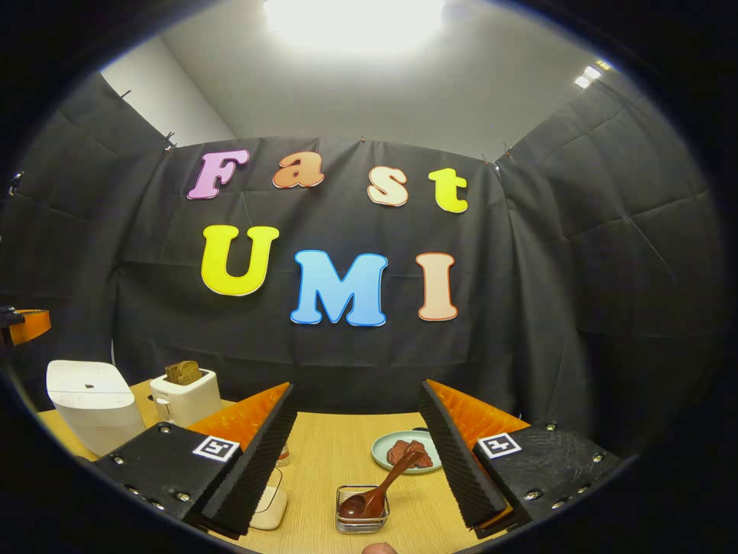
- Which one is closer to the lens, pixel (x=418, y=165) or pixel (x=264, y=109), in this image? Use a full sentence.
- In the comparison between pixel (x=418, y=165) and pixel (x=264, y=109), the closer to the camera is pixel (x=418, y=165).
- Which object lies further away from the lens, pixel (x=367, y=461) or pixel (x=187, y=272)? Use a full sentence.
- Depth comparison of pixel (x=367, y=461) and pixel (x=187, y=272): the farther is pixel (x=187, y=272).
- Estimate how far from the lens pixel (x=322, y=245) is. In centimetres, please. Use a full sentence.
- As far as I can tell, pixel (x=322, y=245) is 95.3 cm from the camera.
- Range to pixel (x=250, y=241) (centimetres)? Use a full sentence.
- The scene depth at pixel (x=250, y=241) is 91.2 cm.
- From the camera, how far is pixel (x=262, y=207) (centimetres)? Use a full sentence.
- The estimated depth of pixel (x=262, y=207) from the camera is 94.5 cm.
